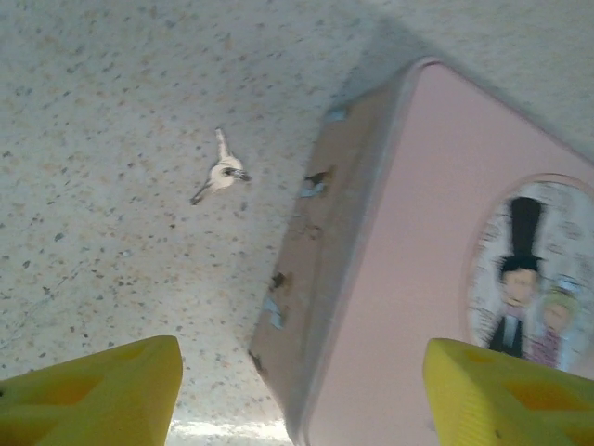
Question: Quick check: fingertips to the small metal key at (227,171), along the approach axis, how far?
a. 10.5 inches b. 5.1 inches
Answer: b. 5.1 inches

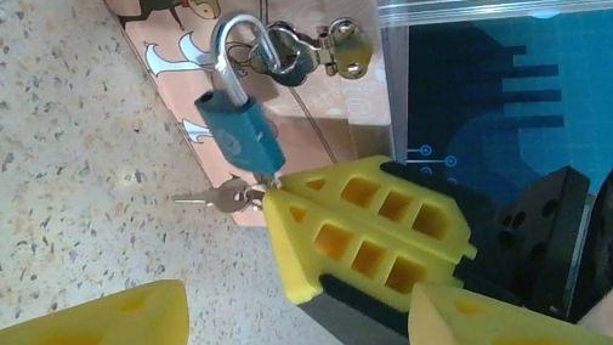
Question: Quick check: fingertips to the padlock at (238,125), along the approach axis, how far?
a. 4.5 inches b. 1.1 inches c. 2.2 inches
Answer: c. 2.2 inches

